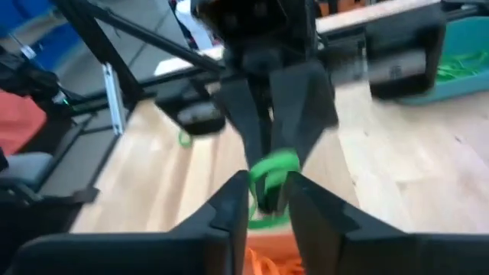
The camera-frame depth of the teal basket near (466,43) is 14.6 inches.
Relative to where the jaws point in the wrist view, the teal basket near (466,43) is 2.4 inches up.
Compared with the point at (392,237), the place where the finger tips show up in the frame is higher.
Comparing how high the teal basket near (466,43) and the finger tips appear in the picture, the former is higher.
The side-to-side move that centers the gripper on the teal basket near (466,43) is 12.7 inches right.
